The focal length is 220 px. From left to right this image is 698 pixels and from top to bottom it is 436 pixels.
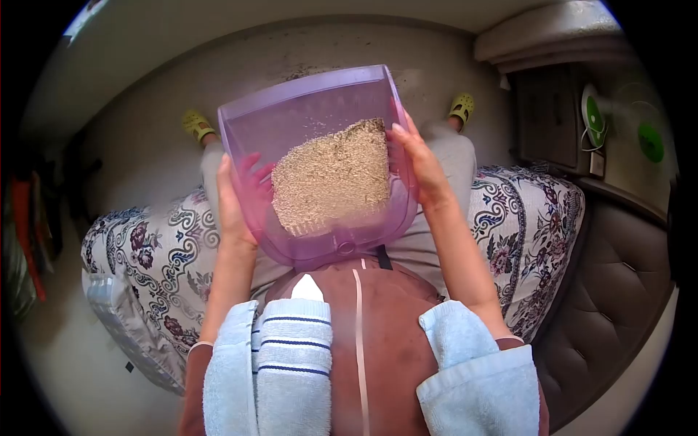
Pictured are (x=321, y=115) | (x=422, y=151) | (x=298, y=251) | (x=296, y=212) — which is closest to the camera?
(x=422, y=151)

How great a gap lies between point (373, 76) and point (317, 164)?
0.163m

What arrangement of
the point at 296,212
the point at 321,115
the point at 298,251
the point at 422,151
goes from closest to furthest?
the point at 422,151, the point at 321,115, the point at 296,212, the point at 298,251

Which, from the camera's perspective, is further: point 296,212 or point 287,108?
point 296,212

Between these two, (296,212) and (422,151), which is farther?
(296,212)

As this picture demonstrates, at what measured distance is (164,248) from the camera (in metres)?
0.430

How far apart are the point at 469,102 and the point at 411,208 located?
73.8cm

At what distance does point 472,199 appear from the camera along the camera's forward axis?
47.9 centimetres

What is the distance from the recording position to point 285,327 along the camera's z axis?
163 mm

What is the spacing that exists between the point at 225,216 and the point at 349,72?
10.42 inches

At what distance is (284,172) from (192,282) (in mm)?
394

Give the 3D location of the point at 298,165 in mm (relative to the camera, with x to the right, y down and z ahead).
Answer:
(-69, -98, 325)

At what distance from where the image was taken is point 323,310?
0.605 ft

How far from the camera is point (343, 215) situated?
351 millimetres

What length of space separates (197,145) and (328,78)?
63.6cm

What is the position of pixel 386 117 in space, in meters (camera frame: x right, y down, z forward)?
(0.066, -0.174, 0.309)

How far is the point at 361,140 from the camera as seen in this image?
0.315 meters

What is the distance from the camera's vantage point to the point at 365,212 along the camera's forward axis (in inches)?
13.62

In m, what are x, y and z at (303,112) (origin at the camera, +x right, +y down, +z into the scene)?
(-0.057, -0.168, 0.283)

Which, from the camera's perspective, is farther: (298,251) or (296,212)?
(298,251)

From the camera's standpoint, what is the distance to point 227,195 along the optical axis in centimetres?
25.1

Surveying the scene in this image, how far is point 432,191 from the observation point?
27.3cm

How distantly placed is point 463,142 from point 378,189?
0.263 meters
